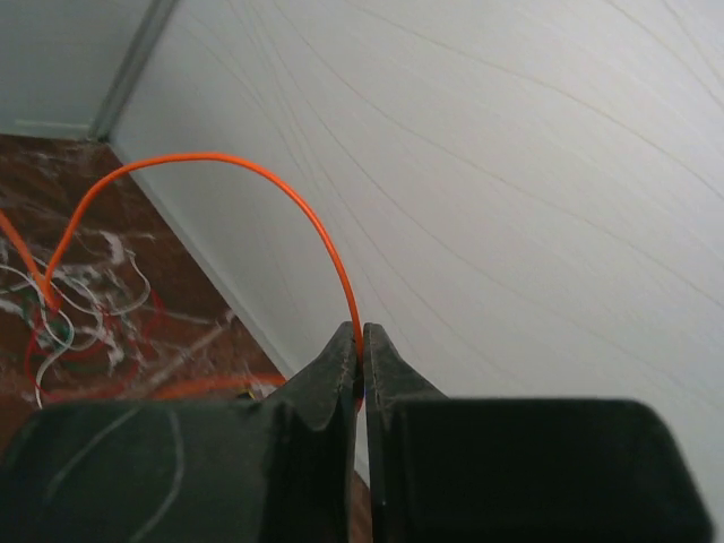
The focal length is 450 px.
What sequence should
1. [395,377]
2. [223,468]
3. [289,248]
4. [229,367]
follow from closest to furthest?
[223,468] → [395,377] → [229,367] → [289,248]

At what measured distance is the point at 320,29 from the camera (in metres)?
0.613

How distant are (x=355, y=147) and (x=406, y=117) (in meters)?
0.083

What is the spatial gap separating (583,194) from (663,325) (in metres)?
0.170

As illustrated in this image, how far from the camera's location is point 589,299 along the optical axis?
51.8cm

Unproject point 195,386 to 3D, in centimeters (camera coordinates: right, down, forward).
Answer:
(-22.9, 15.0, 59.5)

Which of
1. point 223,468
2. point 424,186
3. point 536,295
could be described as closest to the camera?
point 223,468

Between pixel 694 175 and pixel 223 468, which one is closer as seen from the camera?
pixel 223 468

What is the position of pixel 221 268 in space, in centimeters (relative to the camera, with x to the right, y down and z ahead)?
(-24.8, -1.1, 76.4)

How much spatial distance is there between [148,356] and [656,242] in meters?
0.624

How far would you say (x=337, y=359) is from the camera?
10.6cm

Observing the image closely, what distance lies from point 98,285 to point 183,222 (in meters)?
0.219

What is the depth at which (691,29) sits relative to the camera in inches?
17.12

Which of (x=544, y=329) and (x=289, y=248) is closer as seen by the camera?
(x=544, y=329)

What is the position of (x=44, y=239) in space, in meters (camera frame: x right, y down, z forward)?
(-0.427, -0.048, 0.586)

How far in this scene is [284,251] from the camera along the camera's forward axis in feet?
2.318

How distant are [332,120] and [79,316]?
419mm

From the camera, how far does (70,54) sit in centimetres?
69.5

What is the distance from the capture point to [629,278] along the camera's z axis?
1.626 ft

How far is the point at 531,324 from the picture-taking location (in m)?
0.553

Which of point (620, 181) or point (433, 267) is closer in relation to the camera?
point (620, 181)

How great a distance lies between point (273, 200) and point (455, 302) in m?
0.324

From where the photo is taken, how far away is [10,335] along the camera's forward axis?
0.482m
